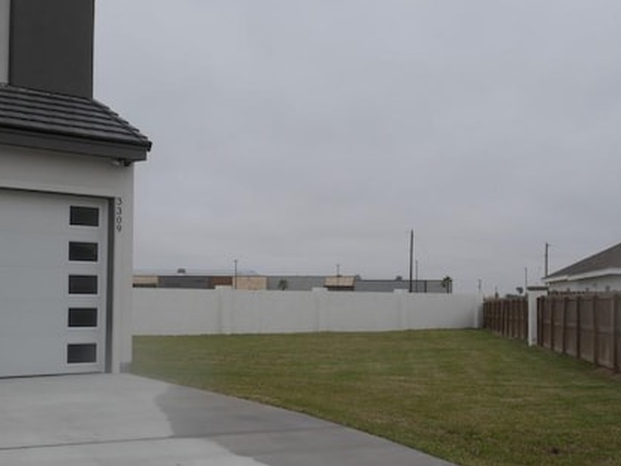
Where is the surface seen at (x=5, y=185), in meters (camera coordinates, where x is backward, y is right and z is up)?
(-12.56, -4.60, 0.72)

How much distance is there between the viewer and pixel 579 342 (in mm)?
20730

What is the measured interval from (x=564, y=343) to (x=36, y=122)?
15781 millimetres

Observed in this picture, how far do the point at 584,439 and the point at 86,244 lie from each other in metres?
8.28

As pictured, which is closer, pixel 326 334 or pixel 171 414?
pixel 171 414

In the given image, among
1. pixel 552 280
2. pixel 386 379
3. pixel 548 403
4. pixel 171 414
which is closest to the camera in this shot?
pixel 171 414

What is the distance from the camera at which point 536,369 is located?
1907 cm

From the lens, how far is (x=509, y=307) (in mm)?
33325

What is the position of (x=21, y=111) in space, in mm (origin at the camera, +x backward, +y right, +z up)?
(-12775, -4417, 1848)

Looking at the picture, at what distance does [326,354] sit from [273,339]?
316 inches

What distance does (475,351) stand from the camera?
1008 inches

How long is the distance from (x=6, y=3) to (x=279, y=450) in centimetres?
929

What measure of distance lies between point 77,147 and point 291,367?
24.9 feet

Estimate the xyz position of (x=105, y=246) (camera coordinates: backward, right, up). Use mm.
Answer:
(-13643, -3379, -228)

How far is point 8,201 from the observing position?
41.8 feet

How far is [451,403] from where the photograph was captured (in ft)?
41.0

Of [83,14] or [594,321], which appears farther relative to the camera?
[594,321]

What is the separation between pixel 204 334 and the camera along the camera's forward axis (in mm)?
33676

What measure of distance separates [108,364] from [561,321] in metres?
14.2

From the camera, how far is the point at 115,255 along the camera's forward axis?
13499 millimetres

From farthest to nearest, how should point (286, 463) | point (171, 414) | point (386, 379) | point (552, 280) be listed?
point (552, 280) > point (386, 379) > point (171, 414) > point (286, 463)

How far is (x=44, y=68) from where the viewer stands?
13.9 meters

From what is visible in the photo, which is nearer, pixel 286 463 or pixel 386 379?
pixel 286 463
